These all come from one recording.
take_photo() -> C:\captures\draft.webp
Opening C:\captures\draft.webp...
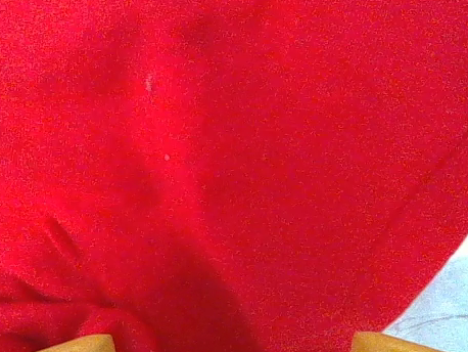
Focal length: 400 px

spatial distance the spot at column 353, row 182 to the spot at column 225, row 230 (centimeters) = 4.2
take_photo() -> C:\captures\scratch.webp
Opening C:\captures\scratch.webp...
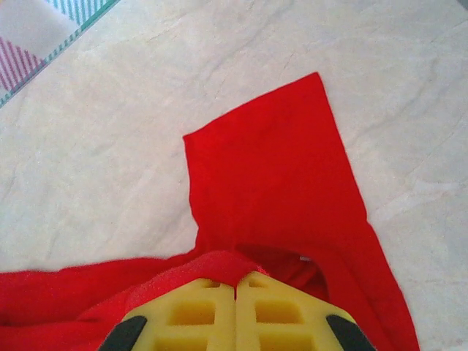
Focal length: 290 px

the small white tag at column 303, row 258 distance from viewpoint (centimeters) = 25.8
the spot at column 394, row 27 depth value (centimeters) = 27.4
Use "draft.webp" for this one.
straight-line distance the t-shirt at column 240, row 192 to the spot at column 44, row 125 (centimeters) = 6.5
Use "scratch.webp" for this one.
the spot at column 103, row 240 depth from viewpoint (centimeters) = 36.2
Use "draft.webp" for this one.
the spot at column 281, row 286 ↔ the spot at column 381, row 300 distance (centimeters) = 3.3
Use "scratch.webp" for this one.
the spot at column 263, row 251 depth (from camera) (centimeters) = 27.3
